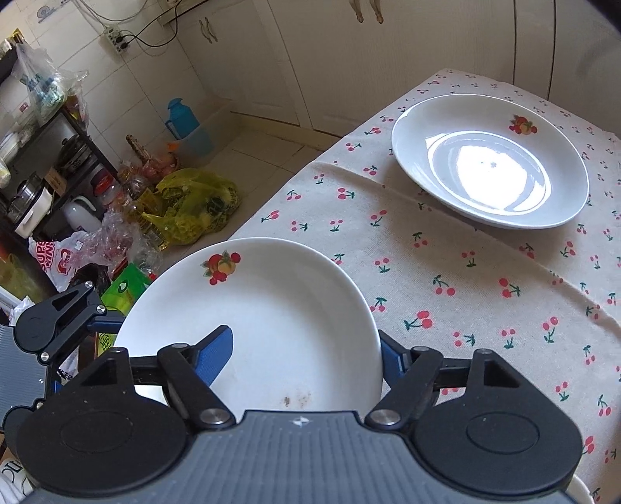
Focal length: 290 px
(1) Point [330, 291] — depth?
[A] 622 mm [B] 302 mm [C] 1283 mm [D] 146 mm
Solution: D
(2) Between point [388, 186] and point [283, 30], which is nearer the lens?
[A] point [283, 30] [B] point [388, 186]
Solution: B
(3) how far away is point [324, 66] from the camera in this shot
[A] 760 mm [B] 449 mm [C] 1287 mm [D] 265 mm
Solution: A
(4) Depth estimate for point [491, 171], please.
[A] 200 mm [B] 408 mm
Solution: A
